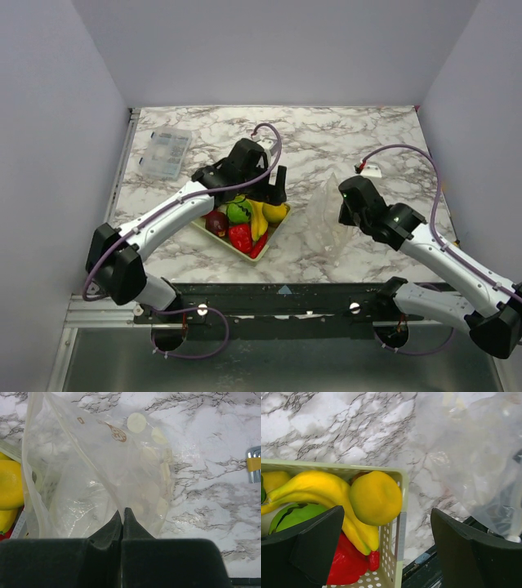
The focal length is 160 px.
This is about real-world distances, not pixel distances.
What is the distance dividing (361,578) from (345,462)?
209 mm

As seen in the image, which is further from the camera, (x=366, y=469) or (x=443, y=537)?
(x=366, y=469)

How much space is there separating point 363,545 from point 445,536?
17.3 centimetres

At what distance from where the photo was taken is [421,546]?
0.36 meters

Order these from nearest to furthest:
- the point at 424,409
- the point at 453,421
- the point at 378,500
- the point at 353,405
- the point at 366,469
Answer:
the point at 378,500, the point at 366,469, the point at 353,405, the point at 424,409, the point at 453,421

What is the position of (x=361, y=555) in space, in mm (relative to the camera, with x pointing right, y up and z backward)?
(-52, -107, -267)

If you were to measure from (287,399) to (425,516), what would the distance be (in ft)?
1.07

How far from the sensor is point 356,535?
246 mm

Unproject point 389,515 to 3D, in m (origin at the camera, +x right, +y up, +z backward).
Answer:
(-0.004, -0.029, -0.199)

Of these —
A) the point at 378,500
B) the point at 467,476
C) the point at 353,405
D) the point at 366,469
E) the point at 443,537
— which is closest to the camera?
the point at 443,537

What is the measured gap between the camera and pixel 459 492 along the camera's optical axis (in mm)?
377

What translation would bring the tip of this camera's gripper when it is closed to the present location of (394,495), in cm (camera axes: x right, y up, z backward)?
(0.8, 1.4, -6.0)

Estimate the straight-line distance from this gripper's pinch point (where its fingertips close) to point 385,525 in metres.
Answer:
0.15

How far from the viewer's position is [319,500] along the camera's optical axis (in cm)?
22.0

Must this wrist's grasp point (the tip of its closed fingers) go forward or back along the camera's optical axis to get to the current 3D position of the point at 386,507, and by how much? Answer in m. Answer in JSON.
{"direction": "forward", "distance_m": 0.045}

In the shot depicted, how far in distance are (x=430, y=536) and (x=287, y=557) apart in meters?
0.33

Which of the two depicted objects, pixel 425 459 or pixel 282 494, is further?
pixel 425 459

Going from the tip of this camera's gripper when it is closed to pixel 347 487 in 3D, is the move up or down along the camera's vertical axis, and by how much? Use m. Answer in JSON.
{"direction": "up", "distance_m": 0.025}

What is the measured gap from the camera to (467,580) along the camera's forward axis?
7.6cm

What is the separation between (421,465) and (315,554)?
27.7 centimetres

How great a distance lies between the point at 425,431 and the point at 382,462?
113 millimetres

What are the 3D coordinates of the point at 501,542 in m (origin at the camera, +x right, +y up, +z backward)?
(0.050, -0.023, -0.073)

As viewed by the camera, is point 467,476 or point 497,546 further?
point 467,476

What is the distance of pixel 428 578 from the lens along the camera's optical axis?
38.2 centimetres

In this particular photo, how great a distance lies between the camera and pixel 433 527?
0.14m

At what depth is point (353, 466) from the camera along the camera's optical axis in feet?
0.69

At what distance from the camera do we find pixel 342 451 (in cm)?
28.0
